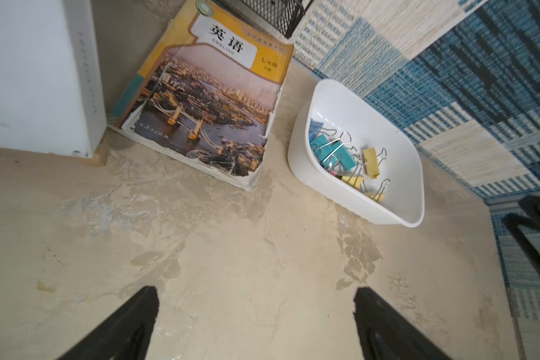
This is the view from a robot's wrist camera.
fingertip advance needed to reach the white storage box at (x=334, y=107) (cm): 29.6
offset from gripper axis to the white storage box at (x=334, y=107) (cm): 12.7 right, 3.4 up
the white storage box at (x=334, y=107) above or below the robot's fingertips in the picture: above
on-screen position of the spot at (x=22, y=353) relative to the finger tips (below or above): below
